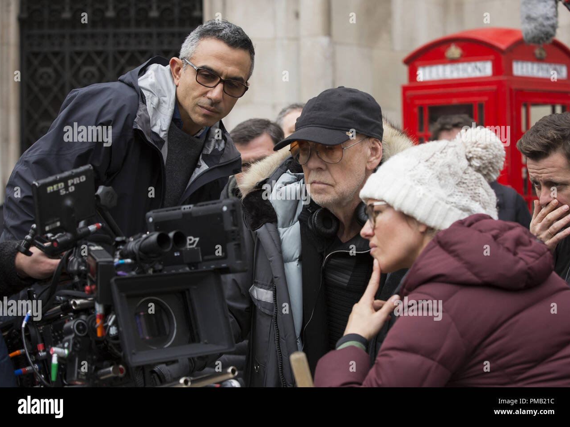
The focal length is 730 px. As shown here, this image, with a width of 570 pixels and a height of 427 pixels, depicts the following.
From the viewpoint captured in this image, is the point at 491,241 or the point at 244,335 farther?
the point at 244,335

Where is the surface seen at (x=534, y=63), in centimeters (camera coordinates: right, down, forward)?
(225, -135, 661)

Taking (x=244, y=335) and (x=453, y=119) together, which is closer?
(x=244, y=335)

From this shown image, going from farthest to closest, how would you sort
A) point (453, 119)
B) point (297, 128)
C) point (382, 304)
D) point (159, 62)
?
point (453, 119) → point (159, 62) → point (297, 128) → point (382, 304)

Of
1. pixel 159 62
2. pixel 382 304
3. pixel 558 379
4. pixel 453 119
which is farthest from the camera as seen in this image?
pixel 453 119

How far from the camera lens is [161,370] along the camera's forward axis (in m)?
2.37

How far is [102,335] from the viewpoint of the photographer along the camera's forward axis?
2087 mm

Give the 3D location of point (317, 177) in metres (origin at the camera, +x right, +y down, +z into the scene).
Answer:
(0.13, -0.14, 2.94)

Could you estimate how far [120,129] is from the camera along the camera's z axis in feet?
10.4

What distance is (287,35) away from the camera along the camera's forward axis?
7.98 m

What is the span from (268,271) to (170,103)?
3.14 ft

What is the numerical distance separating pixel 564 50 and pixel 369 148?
4.56m

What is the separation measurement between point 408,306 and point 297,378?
370 millimetres

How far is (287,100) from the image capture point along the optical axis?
312 inches

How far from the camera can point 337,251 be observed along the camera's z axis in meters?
2.97

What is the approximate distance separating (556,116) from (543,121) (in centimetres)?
6

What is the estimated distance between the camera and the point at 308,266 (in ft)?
9.78

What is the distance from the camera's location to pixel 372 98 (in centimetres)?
304

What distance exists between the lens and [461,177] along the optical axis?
2349 millimetres

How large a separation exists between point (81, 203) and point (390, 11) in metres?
6.91

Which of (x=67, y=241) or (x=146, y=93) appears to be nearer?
(x=67, y=241)

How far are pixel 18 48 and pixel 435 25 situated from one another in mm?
4796

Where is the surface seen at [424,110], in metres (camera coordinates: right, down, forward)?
(1.29, -0.95, 6.78)
